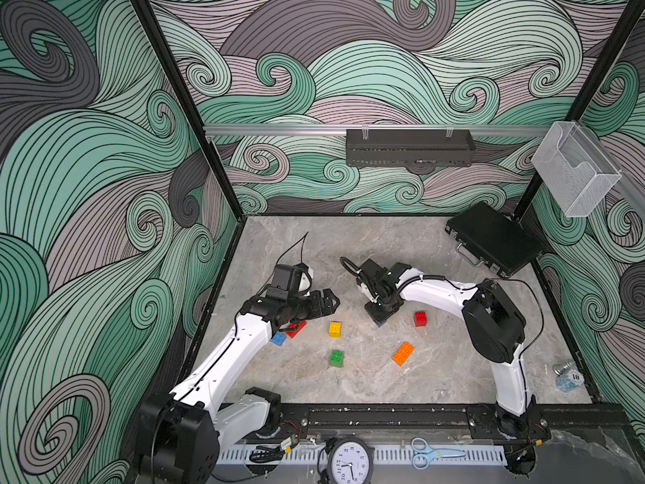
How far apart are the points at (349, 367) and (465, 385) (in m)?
0.33
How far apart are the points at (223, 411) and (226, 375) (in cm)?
15.3
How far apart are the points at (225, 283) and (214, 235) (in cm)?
19.3
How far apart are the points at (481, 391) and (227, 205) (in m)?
1.11
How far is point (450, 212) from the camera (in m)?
1.27
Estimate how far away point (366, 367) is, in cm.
84.3
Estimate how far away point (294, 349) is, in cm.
87.9
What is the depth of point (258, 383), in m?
0.81
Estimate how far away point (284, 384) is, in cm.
81.3
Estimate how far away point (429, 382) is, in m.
0.82
